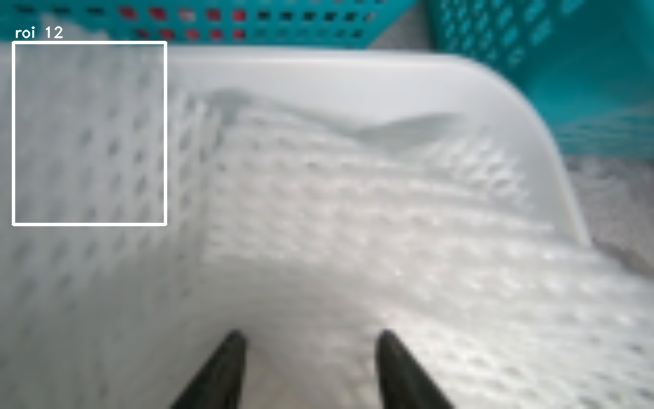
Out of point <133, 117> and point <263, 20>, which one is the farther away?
Point <263, 20>
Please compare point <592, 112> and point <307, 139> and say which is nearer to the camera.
Point <307, 139>
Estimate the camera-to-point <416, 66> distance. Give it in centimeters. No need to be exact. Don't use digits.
Eleven centimetres
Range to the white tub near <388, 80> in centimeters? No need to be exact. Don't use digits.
Eleven centimetres
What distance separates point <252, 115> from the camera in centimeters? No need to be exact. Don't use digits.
Ten centimetres
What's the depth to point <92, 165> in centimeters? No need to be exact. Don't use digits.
Seven centimetres
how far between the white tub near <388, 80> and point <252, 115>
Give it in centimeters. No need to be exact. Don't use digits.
Six centimetres
